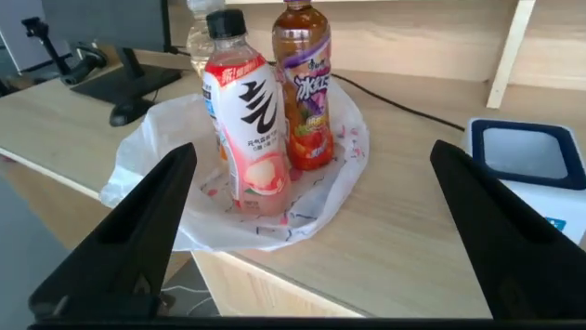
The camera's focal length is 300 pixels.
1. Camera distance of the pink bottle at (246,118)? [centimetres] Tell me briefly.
It's roughly 25.1 cm from the lens.
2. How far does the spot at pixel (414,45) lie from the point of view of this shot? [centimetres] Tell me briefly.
The camera is 55.7 cm from the spot at pixel (414,45).
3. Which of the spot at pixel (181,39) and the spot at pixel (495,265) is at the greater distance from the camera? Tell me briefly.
The spot at pixel (181,39) is the farther one.
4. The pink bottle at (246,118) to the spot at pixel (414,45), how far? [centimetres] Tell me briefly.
My estimate is 44.4 cm.
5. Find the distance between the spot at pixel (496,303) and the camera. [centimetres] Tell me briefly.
8.5 cm, roughly.
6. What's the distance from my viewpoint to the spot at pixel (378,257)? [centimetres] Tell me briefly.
The depth is 28.6 cm.
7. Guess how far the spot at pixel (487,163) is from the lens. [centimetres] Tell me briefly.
Approximately 28.4 cm.
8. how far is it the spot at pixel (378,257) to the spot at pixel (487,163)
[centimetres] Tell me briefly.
Somewhere around 13.6 cm.
